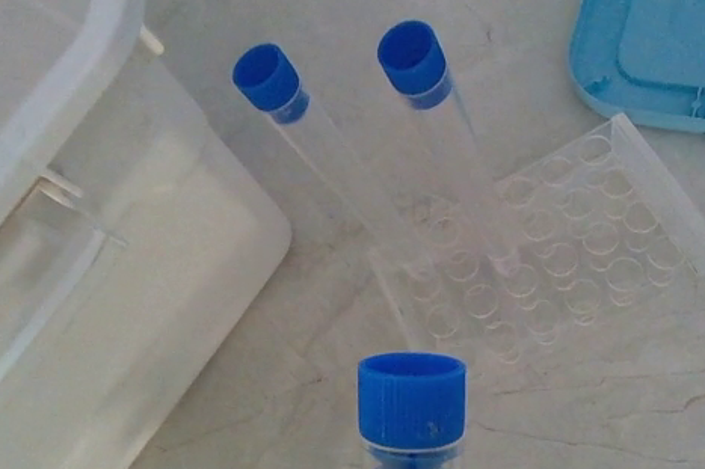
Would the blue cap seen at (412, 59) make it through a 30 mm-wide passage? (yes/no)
yes
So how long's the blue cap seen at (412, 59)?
21 mm
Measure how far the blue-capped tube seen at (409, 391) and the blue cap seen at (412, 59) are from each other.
96 mm
